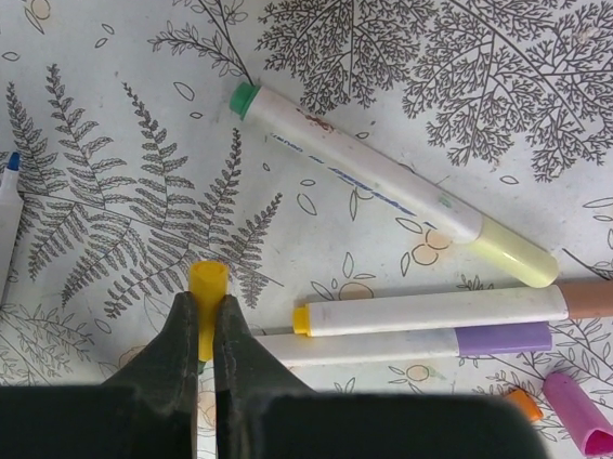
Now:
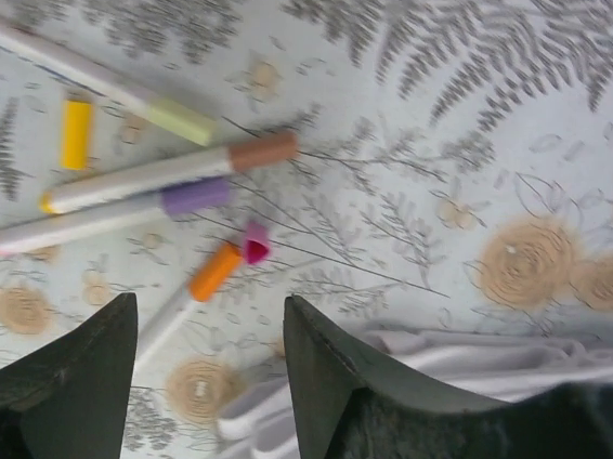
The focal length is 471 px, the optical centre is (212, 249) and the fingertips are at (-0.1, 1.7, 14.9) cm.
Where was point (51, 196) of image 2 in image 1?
[306, 314]
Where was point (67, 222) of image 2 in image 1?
[321, 348]
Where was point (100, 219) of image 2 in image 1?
[367, 351]
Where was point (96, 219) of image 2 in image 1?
[363, 351]
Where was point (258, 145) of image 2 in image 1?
[610, 293]
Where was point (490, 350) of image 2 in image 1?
out of view
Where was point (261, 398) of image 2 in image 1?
out of view
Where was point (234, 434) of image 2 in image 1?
out of view
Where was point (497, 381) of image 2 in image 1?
out of view
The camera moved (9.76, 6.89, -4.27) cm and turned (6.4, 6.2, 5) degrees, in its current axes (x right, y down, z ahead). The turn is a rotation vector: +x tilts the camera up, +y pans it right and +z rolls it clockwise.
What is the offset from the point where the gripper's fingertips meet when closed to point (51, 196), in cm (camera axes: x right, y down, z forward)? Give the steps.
Match in image 1: (306, 314)
Lens distortion: small
With the camera's turn undone = (306, 314) rotated by (-6.4, -6.2, -5) degrees = (263, 361)
Parallax in x = 263 − 51 = 212 px
Pixels from centre = 263 − 212 = 51 px
Depth = (focal length × move right − pixels from centre × move ahead) ÷ parallax = (471 × 9.76 − 51 × (-4.27)) ÷ 212 = (4596.96 − (-217.77)) ÷ 212 = 4814.73 ÷ 212 = 22.7 cm
Right of the camera = (x − centre x) × depth ÷ focal length = (51 − 212) × 22.7 ÷ 471 = -7.8 cm
Down from the camera = (y − centre y) × depth ÷ focal length = (196 − 249) × 22.7 ÷ 471 = -2.6 cm
Offset = (right, down, depth) − fingertips = (-7.8, -2.6, 22.7) − (-0.1, 1.7, 14.9) = (-7.7, -4.3, 7.8) cm
Between the fingers? no
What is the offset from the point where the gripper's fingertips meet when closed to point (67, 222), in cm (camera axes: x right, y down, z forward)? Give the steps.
Match in image 1: (321, 348)
Lens distortion: small
With the camera's turn undone = (321, 348) rotated by (-6.4, -6.2, -5) degrees = (281, 394)
Parallax in x = 281 − 67 = 214 px
Pixels from centre = 281 − 212 = 69 px
Depth = (focal length × move right − pixels from centre × move ahead) ÷ parallax = (471 × 9.76 − 69 × (-4.27)) ÷ 214 = (4596.96 − (-294.63)) ÷ 214 = 4891.59 ÷ 214 = 22.9 cm
Right of the camera = (x − centre x) × depth ÷ focal length = (67 − 212) × 22.9 ÷ 471 = -7.0 cm
Down from the camera = (y − centre y) × depth ÷ focal length = (222 − 249) × 22.9 ÷ 471 = -1.3 cm
Offset = (right, down, depth) − fingertips = (-7.0, -1.3, 22.9) − (-0.1, 1.7, 14.9) = (-6.9, -3.0, 8.0) cm
Between the fingers? no
